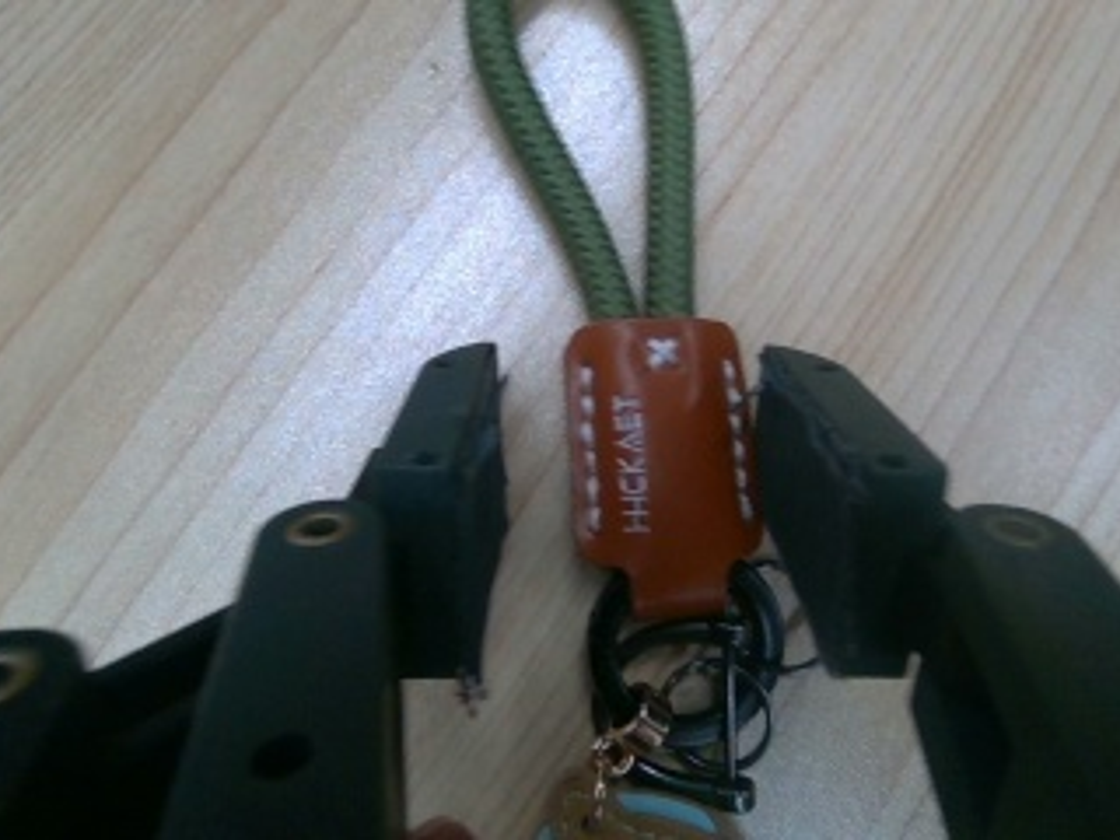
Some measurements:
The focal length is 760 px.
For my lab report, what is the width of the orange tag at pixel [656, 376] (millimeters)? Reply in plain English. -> About 24mm, judging by the image.
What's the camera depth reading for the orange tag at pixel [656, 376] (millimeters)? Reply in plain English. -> 102mm from the camera.
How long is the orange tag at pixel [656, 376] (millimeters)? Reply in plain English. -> Around 40mm long.
